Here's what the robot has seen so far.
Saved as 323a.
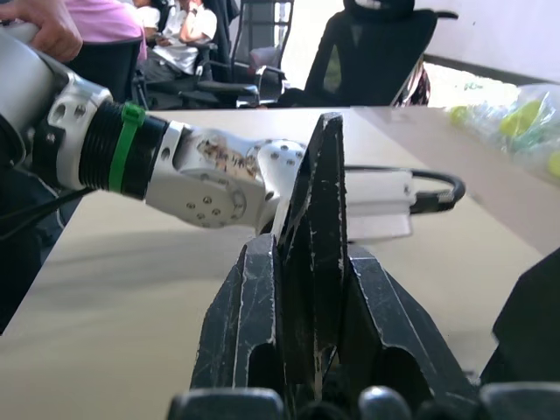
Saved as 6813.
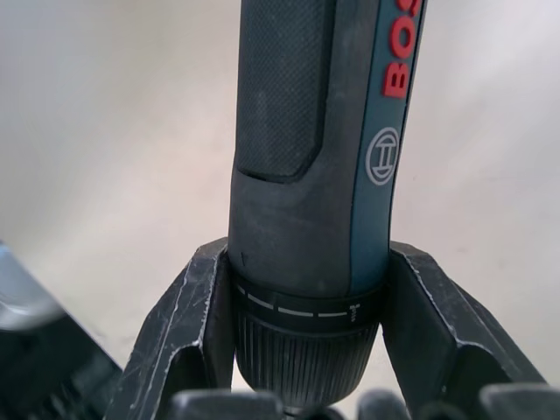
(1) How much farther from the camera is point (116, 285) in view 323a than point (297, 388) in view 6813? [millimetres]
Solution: 165 millimeters
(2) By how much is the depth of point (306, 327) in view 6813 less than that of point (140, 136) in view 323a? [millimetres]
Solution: 134 millimeters
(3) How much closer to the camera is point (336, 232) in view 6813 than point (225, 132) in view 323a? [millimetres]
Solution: 169 millimeters
